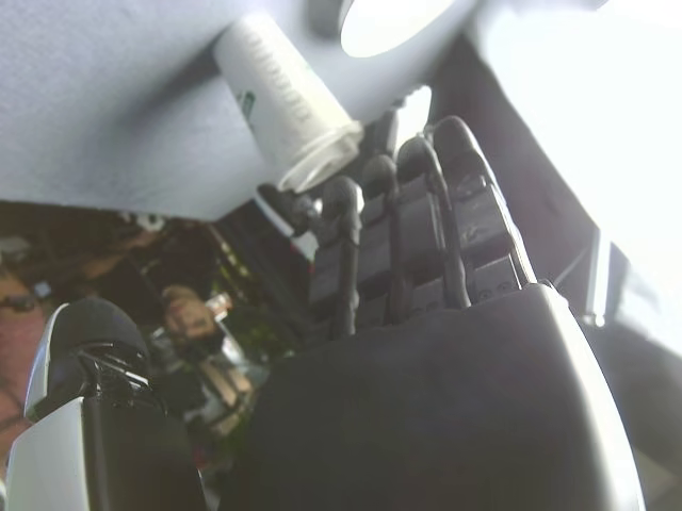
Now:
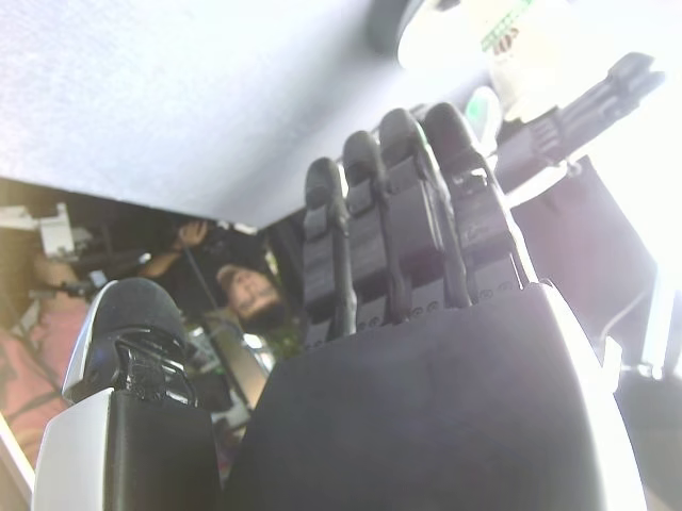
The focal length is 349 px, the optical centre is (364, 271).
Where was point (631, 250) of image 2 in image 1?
[571, 212]
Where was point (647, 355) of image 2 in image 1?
[590, 305]
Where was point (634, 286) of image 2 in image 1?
[576, 245]
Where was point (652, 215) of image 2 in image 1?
[588, 179]
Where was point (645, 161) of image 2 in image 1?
[579, 128]
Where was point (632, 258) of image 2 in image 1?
[572, 219]
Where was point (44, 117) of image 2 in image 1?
out of view
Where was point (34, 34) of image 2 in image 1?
out of view
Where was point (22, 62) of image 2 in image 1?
out of view
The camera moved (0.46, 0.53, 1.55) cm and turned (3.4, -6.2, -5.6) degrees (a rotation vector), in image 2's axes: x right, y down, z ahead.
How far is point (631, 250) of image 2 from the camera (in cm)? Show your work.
Match in image 1: (571, 212)
Lens distortion: small
Without the rotation = (571, 212) rotated by (-3.4, 6.2, 5.6) degrees = (628, 253)
Shift in x = 628 − 631 = -3 px, too small to triangulate
Depth by eye ≈ 60.2 cm
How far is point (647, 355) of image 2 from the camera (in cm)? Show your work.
Match in image 1: (590, 305)
Lens distortion: small
Without the rotation = (590, 305) rotated by (-3.4, 6.2, 5.6) degrees = (644, 356)
Shift in x = 644 − 647 = -3 px, too small to triangulate
Depth by eye ≈ 52.7 cm
